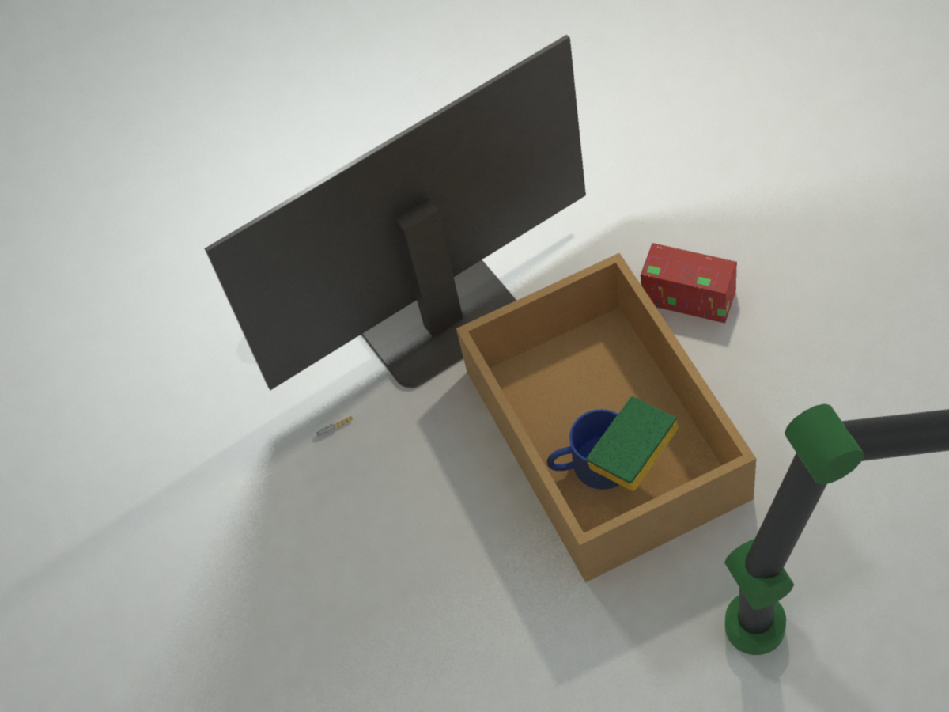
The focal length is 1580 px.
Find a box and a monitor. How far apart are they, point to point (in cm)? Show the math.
Box: pixel (690, 282), depth ~ 227.3 cm
Monitor: pixel (409, 229), depth ~ 213.6 cm
Difference across the image ~ 40.3 cm
Depth difference = 227.3 - 213.6 = 13.7 cm
Total distance = sqrt(difference across the image**2 + depth difference**2) = sqrt(40.3**2 + 13.7**2) = 42.6 cm
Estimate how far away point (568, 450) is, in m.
2.16
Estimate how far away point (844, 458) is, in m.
1.67
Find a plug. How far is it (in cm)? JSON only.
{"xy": [332, 427], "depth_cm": 229.6}
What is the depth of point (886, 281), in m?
2.33
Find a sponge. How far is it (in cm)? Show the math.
Position in the image: (632, 443)
Edges: (607, 478), (657, 408)
Size in the image = sqrt((657 - 607)**2 + (478 - 408)**2) = 86 px
Actual size ~ 11.8 cm
Distance from the camera = focal length * actual size / size in the image = 1580 * 11.8 / 86 = 216.8 cm
